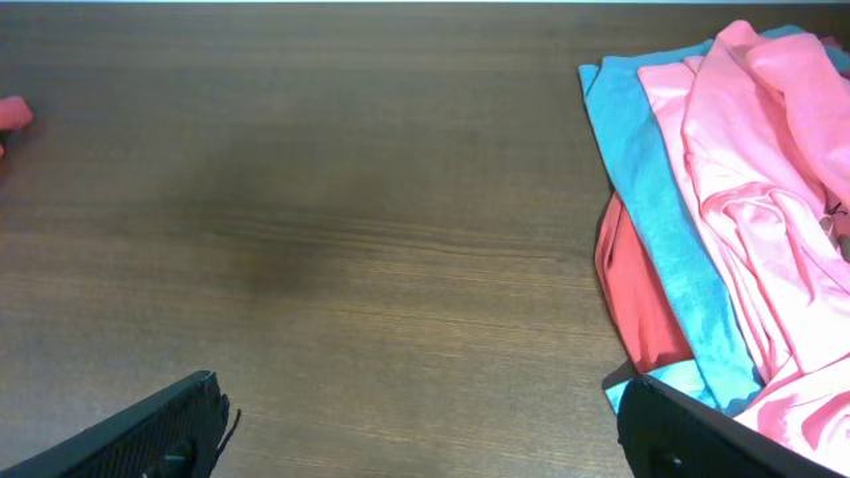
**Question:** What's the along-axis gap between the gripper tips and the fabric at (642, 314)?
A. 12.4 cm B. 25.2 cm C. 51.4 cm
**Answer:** B. 25.2 cm

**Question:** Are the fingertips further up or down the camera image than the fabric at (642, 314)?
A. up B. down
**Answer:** B. down

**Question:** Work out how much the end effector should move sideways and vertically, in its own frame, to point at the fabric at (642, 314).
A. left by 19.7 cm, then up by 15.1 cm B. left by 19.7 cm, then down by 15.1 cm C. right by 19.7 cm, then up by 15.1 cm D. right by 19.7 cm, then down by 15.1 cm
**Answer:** D. right by 19.7 cm, then down by 15.1 cm

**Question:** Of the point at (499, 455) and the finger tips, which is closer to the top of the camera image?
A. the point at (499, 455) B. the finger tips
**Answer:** B. the finger tips

